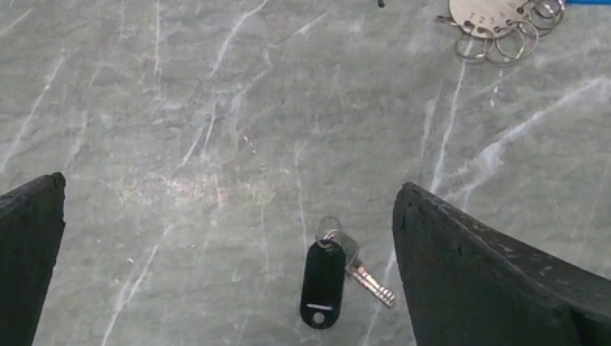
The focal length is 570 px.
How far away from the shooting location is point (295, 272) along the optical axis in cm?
32.6

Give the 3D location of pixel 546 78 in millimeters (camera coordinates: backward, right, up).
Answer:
(-345, 142, 56)

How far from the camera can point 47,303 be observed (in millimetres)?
318

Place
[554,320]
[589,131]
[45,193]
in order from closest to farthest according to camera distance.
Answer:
[554,320], [45,193], [589,131]

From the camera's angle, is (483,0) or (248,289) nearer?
(248,289)

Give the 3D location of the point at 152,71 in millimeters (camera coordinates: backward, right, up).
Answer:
(-336, -94, 62)

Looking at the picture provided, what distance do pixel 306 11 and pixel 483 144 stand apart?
13.2 cm

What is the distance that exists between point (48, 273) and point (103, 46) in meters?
0.234

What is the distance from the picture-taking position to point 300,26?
343 millimetres

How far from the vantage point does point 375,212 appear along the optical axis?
0.332m

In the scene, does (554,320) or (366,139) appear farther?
(366,139)

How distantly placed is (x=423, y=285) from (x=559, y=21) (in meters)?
0.277

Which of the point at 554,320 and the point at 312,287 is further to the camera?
the point at 312,287

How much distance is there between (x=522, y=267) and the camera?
93 mm

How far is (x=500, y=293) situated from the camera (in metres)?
0.090

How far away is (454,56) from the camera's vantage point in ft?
1.130

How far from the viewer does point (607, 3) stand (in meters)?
0.351

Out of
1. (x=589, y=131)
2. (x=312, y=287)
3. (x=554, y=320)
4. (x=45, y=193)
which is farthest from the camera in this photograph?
(x=589, y=131)

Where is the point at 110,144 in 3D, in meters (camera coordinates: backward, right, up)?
(-0.329, -0.118, 0.017)

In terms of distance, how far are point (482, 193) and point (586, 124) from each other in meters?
0.075

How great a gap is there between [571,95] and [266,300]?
0.214m

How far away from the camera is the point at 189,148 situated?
13.05 inches

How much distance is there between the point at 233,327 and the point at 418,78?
18.0 centimetres
